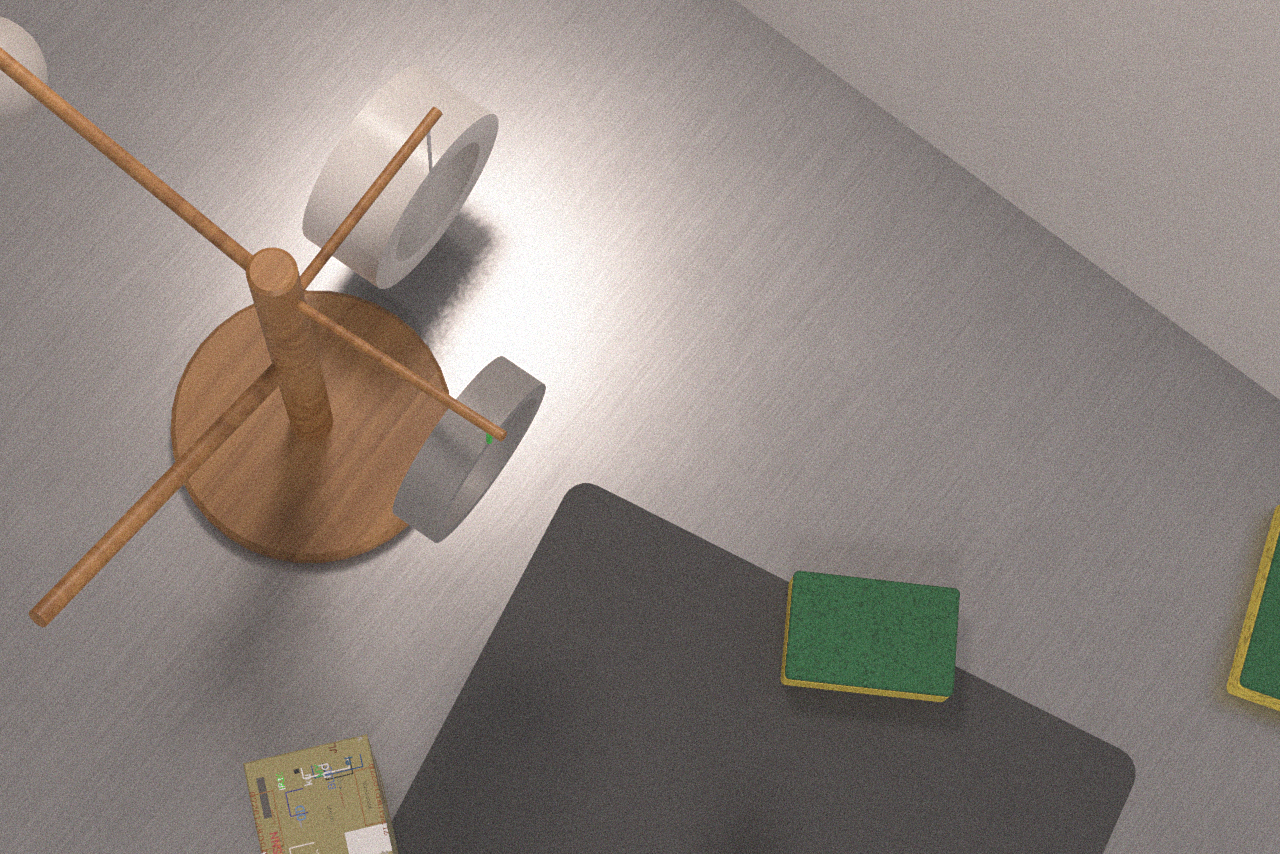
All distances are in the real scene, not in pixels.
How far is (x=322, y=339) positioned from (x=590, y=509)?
0.18m

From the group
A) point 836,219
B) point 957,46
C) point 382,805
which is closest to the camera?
point 382,805

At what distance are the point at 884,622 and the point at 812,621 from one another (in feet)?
0.13

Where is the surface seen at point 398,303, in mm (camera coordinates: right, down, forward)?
(-138, -70, 1346)

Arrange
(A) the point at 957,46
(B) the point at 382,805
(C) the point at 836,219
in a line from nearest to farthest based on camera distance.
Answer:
(B) the point at 382,805, (A) the point at 957,46, (C) the point at 836,219

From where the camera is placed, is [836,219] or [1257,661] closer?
[1257,661]

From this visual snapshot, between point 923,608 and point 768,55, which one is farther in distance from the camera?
point 768,55

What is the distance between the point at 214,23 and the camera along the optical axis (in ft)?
4.54

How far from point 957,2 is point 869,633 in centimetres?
34.1

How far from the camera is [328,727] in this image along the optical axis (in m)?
1.28

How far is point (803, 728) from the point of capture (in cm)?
129.6

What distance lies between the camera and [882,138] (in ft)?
4.57

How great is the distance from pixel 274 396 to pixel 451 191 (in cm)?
15.1

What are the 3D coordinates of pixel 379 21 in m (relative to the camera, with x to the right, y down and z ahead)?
(-0.154, -0.239, 1.392)

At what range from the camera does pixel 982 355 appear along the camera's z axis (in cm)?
136.0

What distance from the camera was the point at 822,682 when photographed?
1.28 metres

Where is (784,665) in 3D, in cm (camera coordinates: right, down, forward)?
(7.9, 13.0, 128.8)

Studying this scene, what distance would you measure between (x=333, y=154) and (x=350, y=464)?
0.613 ft

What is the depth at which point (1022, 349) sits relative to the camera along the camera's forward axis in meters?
1.36

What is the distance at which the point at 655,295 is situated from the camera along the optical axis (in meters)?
1.36

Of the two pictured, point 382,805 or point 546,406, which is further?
point 546,406

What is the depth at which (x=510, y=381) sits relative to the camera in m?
1.10

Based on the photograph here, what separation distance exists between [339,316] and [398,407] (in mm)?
63
